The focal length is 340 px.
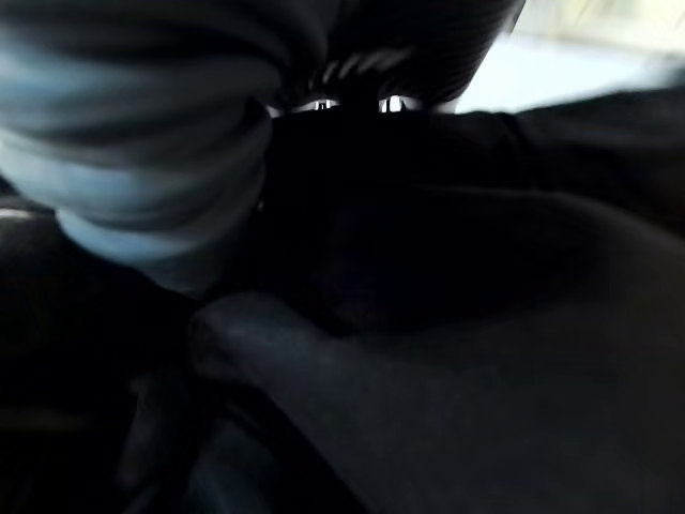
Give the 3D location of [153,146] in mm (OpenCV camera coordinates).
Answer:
(-32, -23, 62)

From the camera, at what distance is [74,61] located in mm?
49

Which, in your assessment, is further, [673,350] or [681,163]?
[681,163]

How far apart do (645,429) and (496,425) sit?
0.027 meters

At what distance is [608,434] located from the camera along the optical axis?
2.61 inches

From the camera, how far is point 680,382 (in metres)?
0.066

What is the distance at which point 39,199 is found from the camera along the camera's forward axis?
2.81 inches

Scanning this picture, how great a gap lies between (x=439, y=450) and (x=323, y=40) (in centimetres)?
9.0

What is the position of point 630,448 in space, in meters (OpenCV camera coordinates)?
(0.058, 0.034, 0.064)

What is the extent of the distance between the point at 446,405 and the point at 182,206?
0.073 m

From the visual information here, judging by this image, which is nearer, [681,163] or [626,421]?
[626,421]

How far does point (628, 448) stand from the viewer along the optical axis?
2.51 inches

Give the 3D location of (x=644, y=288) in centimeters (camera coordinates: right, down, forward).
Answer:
(7.8, 0.4, 8.3)

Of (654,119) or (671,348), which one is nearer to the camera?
(671,348)

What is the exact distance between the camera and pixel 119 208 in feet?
0.231

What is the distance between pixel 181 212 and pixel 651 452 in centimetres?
10.4

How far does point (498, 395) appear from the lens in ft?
0.250

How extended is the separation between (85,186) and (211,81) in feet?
0.106

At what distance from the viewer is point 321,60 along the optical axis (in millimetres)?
72

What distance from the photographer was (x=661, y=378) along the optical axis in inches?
2.73
